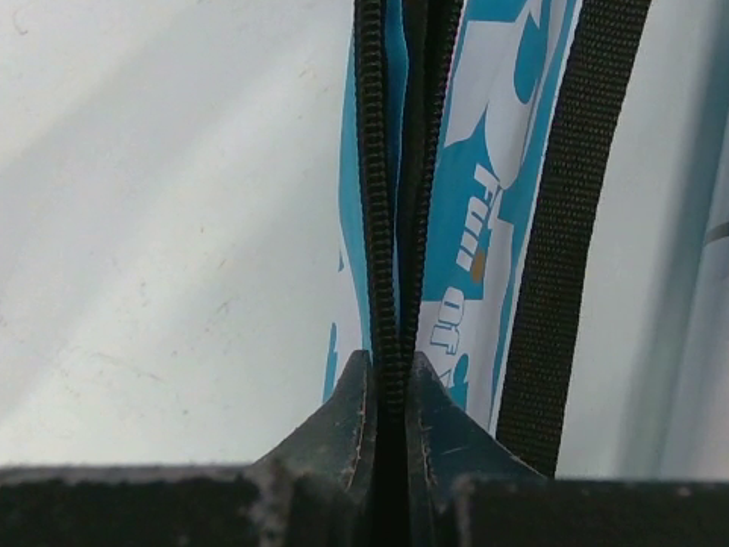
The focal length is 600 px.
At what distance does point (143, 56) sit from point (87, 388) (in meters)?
0.168

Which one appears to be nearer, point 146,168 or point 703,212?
point 703,212

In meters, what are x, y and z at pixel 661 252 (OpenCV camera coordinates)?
(0.132, -0.010, 0.256)

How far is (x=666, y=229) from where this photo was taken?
0.258m

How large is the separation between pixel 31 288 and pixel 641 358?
0.931ft

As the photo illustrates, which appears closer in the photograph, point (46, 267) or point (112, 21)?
point (46, 267)

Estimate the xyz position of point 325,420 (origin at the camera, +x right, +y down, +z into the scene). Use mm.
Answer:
(-7, 25, 99)

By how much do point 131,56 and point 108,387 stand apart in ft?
0.549

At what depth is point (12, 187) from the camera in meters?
0.305

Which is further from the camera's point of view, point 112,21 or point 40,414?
point 112,21

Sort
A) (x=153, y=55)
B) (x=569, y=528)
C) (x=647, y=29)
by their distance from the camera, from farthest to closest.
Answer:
(x=153, y=55) > (x=647, y=29) > (x=569, y=528)

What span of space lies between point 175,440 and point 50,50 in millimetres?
213

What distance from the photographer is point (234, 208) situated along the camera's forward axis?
0.941ft

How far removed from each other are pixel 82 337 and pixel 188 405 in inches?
2.43

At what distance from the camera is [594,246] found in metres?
0.261

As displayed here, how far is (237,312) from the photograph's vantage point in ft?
0.901

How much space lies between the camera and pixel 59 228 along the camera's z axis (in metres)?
0.296

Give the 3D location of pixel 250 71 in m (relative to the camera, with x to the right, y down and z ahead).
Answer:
(-0.056, -0.100, 0.302)

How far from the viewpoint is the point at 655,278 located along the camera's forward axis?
0.254 metres

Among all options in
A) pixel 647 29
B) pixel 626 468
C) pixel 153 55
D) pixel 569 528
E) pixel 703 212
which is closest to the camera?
pixel 569 528

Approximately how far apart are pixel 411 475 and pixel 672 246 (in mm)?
226

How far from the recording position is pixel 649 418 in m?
0.241

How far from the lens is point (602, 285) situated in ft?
0.841
